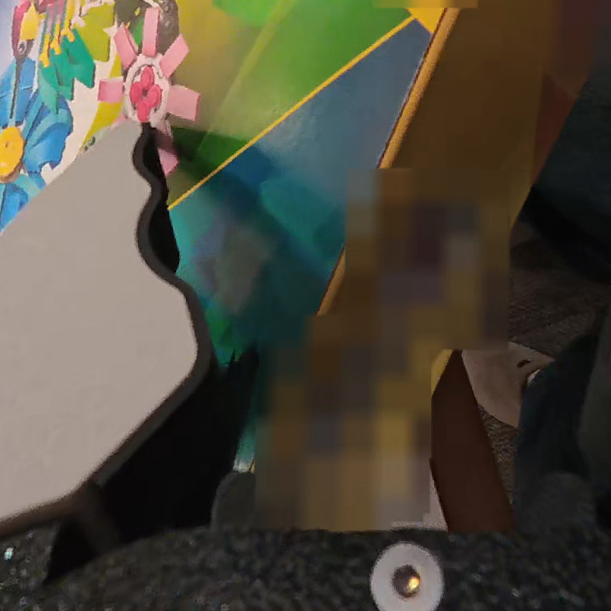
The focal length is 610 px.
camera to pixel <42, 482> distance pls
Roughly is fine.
~7 centimetres
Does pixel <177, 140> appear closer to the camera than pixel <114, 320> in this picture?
No
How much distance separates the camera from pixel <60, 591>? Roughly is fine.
~6 centimetres
